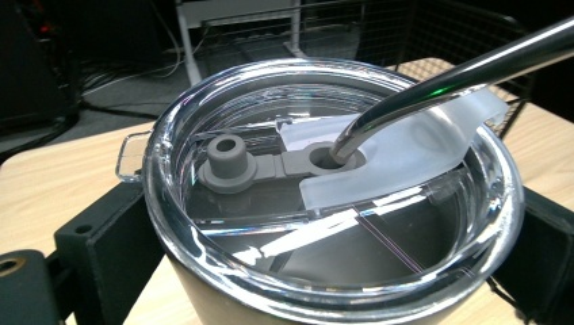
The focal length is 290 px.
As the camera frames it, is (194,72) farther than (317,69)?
Yes

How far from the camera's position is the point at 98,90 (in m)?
1.736

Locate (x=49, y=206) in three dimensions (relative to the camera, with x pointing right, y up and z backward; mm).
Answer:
(-264, -50, -325)

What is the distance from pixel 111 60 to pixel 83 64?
0.350 m

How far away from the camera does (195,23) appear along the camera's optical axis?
71.59 inches

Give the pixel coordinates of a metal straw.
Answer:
[447, 81]

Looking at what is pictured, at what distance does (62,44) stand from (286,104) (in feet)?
7.113

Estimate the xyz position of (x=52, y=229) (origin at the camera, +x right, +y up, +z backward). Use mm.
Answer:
(-245, -71, -304)

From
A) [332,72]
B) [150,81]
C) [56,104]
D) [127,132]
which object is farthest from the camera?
[150,81]

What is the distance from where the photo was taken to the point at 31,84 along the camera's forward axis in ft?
4.487

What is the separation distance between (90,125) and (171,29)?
835mm

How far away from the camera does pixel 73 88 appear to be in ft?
5.190

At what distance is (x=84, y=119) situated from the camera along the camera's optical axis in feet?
4.943

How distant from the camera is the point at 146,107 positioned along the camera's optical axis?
5.278ft

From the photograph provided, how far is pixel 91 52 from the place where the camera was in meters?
1.785

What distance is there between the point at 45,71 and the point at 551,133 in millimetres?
1822

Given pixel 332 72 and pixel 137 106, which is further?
pixel 137 106

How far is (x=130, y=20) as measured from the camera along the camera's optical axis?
62.12 inches
